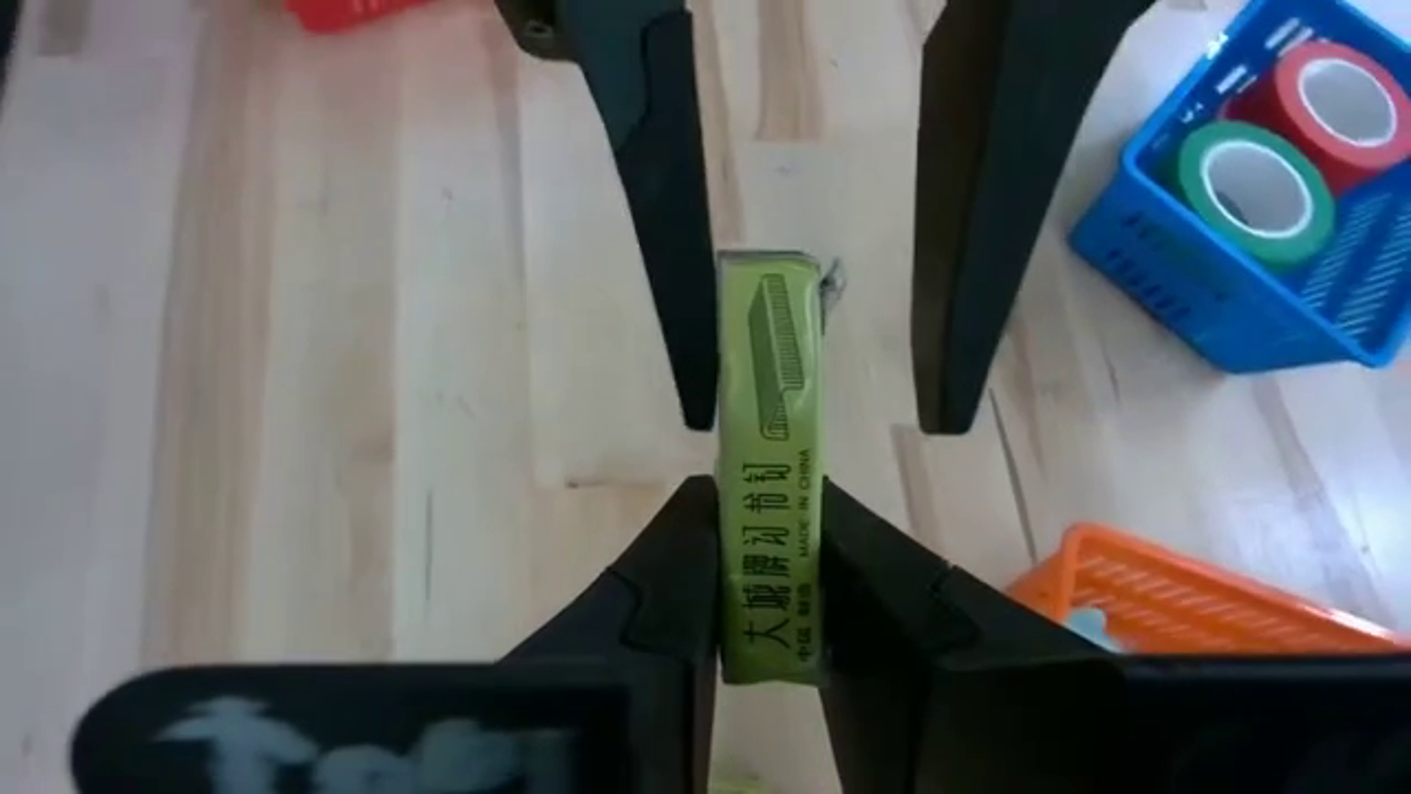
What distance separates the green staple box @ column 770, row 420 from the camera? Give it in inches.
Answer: It's about 3.3 in away.
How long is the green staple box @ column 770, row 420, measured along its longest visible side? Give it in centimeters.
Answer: close to 5.0 cm
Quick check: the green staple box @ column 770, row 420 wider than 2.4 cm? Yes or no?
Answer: No
